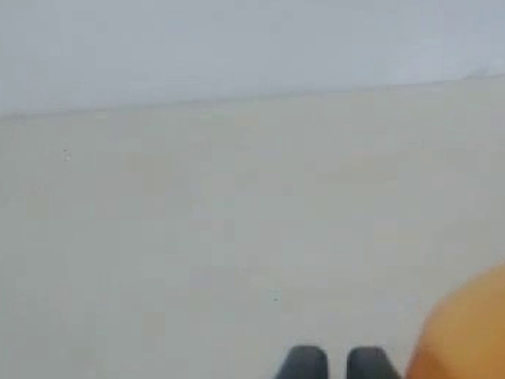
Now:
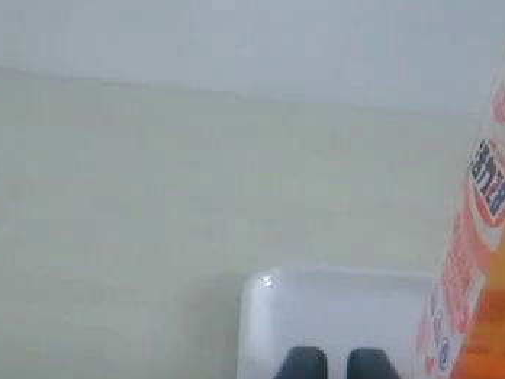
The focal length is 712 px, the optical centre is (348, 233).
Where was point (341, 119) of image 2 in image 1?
[151, 137]
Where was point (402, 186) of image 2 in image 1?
[254, 246]
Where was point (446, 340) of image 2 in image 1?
out of view
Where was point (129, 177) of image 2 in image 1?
out of view
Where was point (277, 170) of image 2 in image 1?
[64, 263]
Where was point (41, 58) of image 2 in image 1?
out of view
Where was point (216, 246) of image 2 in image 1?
out of view
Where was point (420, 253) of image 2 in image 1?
hidden
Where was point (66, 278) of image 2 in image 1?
out of view
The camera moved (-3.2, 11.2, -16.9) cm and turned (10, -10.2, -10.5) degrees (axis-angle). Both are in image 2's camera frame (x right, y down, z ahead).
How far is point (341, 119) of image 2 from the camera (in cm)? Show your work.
In image 1: (151, 137)
Lens distortion: small
Corrected for the turn = (151, 137) rotated by (-10, 10.2, 10.5) degrees = (292, 241)
Shift in y = 241 - 119 = 122 px
Pixels from centre = 241 - 233 = 8 px
Depth = (focal length · move down - pixels from centre · move ahead) / shift = (712 · 11.2 - 8 · (-16.9)) / 122 = (7974.4 - (-135.2)) / 122 = 8109.6 / 122 = 66.5 cm
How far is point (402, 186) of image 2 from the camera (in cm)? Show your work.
In image 1: (254, 246)
Lens distortion: small
Corrected for the turn = (254, 246) rotated by (-10, 10.2, 10.5) degrees = (368, 365)
Shift in y = 365 - 186 = 179 px
Pixels from centre = 365 - 233 = 132 px
Depth = (focal length · move down - pixels from centre · move ahead) / shift = (712 · 11.2 - 132 · (-16.9)) / 179 = (7974.4 - (-2230.8)) / 179 = 10205.2 / 179 = 57.0 cm
